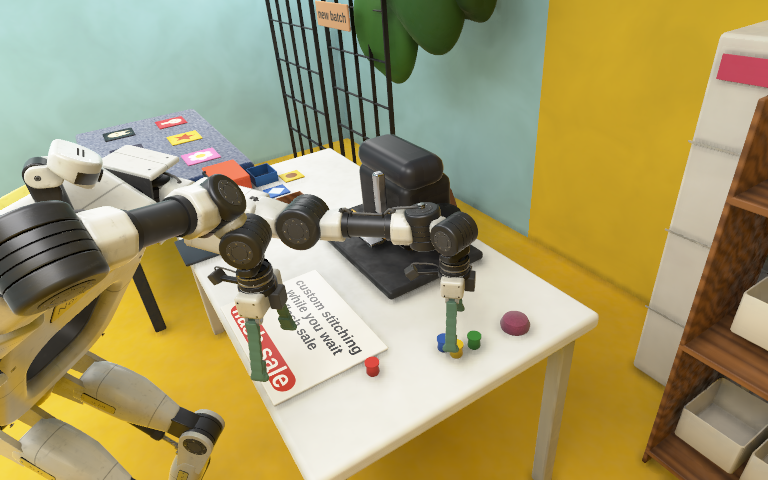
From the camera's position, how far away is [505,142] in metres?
2.837

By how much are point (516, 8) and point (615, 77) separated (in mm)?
649

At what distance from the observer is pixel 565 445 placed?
1.772 metres

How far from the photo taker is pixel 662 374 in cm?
193.5

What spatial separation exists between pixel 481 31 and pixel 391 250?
5.684 ft

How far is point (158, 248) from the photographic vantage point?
3.172m

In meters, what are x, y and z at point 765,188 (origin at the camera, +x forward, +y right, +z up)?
(1.175, 0.906, 0.122)

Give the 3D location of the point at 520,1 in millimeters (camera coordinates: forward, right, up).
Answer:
(2413, 666, 1163)

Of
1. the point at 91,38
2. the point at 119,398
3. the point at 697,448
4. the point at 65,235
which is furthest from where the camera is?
the point at 91,38

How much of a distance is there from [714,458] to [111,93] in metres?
3.908

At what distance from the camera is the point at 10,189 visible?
11.129 feet

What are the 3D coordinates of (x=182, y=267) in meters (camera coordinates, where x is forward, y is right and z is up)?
(2.960, -1.206, -0.165)

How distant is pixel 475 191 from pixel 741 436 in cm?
197.5

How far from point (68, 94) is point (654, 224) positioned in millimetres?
3641

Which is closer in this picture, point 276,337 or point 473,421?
point 276,337

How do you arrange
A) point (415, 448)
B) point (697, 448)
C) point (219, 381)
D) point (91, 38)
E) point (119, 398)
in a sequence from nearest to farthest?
point (119, 398), point (697, 448), point (415, 448), point (219, 381), point (91, 38)

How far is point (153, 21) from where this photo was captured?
134.92 inches

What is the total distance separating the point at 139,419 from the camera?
4.255 ft

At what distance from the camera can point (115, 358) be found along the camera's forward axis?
7.661 ft

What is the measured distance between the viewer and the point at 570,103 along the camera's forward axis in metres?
2.365

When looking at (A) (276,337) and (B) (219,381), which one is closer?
(A) (276,337)

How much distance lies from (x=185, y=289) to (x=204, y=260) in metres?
1.280

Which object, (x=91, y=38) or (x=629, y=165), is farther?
(x=91, y=38)
